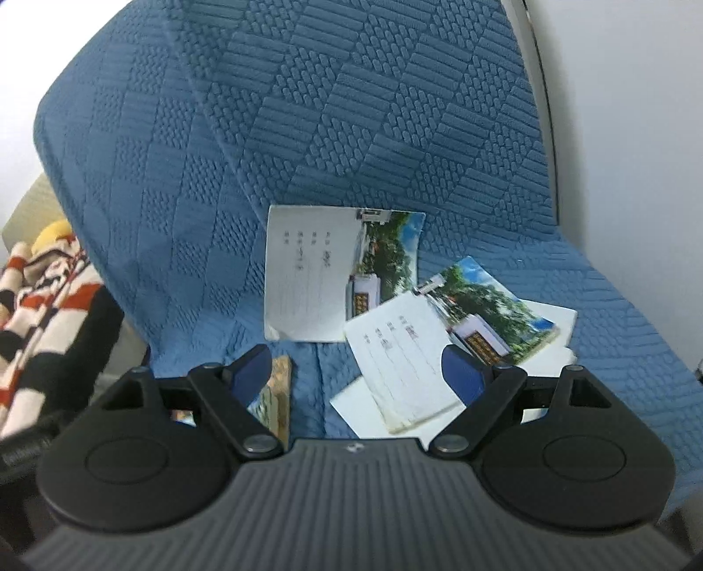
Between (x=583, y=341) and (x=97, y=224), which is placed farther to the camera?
(x=97, y=224)

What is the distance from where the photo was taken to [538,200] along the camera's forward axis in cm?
37.0

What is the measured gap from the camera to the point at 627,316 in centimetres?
25.7

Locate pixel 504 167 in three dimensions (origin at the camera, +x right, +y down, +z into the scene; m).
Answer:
(0.175, -0.139, 0.349)

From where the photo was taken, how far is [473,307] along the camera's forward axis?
1.123 ft

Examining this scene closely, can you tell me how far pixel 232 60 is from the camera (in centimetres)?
27.8

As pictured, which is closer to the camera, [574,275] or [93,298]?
[574,275]

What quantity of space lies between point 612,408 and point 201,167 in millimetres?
438

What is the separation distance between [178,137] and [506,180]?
0.41 metres

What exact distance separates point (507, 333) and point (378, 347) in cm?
13.8

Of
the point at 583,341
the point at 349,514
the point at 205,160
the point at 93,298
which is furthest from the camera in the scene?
the point at 93,298

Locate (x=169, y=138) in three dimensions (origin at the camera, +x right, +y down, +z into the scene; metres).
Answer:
(-0.244, -0.187, 0.342)

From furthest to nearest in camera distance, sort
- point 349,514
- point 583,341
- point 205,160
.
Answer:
point 205,160, point 583,341, point 349,514

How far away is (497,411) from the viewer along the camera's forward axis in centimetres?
6.8

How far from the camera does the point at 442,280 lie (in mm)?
391

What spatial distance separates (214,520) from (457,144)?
373 millimetres

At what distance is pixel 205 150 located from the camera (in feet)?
1.15

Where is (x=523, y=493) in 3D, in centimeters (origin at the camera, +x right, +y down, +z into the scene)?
(2.8, 3.6, 4.2)

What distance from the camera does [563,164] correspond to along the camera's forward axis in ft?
1.37

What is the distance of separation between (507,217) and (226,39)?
1.311 ft

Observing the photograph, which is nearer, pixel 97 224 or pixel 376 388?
pixel 376 388

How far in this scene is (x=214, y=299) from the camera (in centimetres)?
48.6

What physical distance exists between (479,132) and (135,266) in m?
0.54
